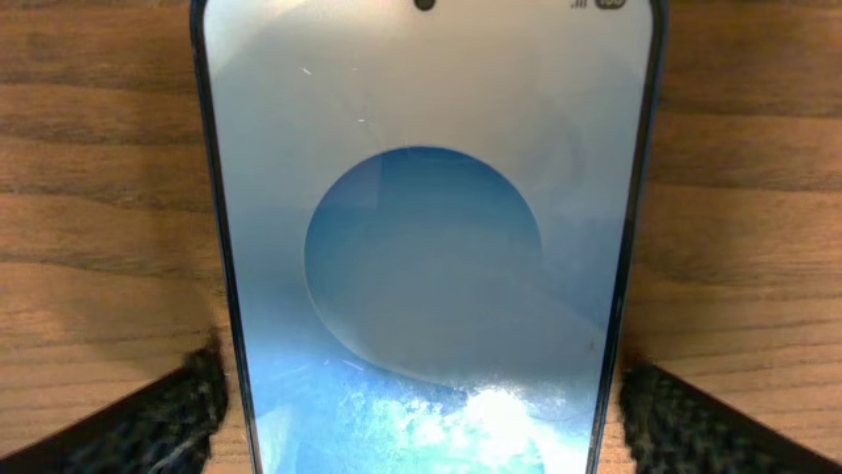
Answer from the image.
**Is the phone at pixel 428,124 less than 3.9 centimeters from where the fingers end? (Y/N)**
N

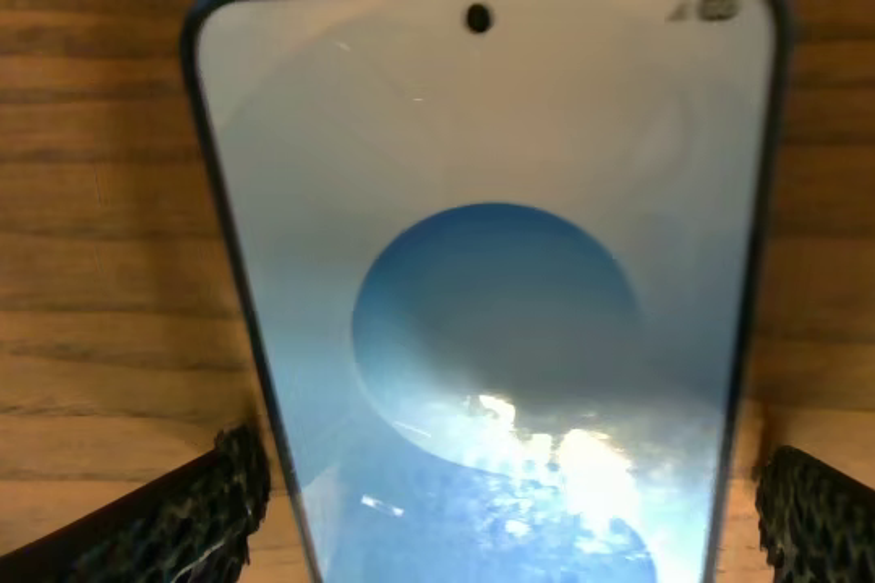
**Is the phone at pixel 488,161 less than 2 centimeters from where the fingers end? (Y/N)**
N

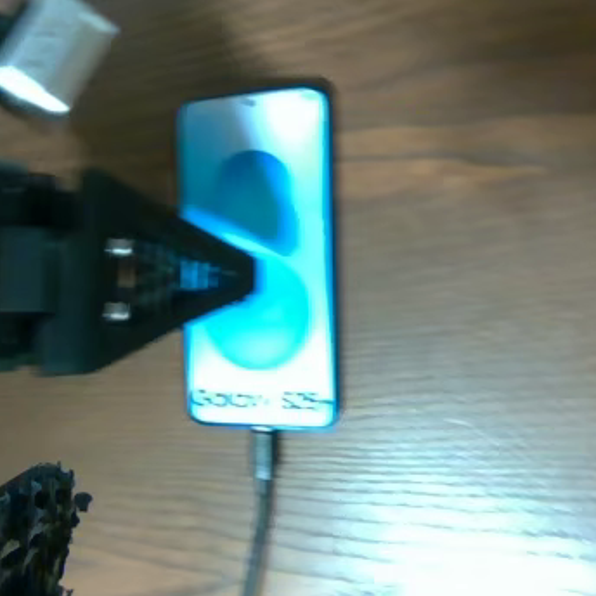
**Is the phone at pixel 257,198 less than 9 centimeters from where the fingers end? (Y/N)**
N

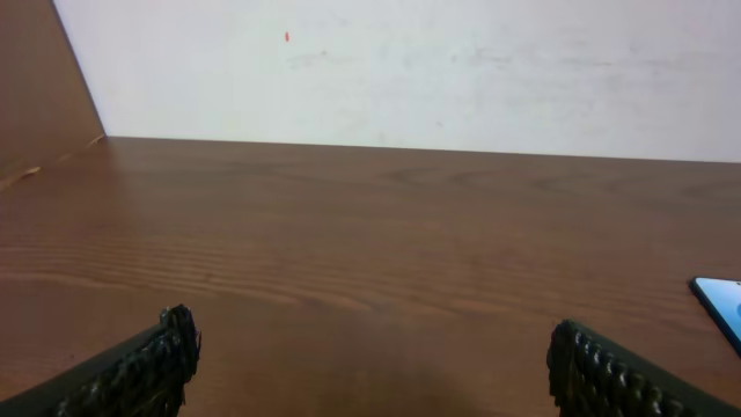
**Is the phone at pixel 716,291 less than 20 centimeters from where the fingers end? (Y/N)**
N

